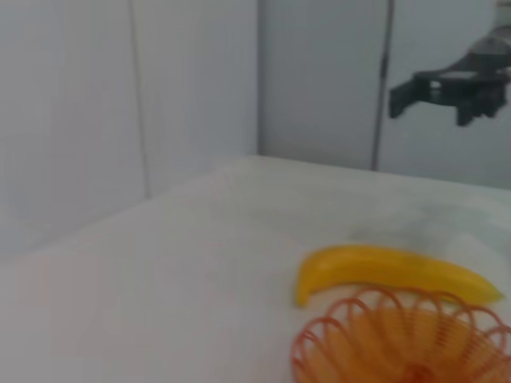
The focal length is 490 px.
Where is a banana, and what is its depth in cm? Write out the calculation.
Location: (391, 270)
Endpoints: (298, 275), (476, 274)
Span in the image = sqrt((476 - 298)**2 + (275 - 274)**2) = 178 px
Real span ~ 16.9 cm
Distance = focal length * real span / span in the image = 490 * 16.9 / 178 = 46.5 cm
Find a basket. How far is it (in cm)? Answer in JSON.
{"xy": [407, 339], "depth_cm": 36.8}
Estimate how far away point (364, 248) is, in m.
0.495
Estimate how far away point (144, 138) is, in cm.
69.8
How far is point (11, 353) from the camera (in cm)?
37.9
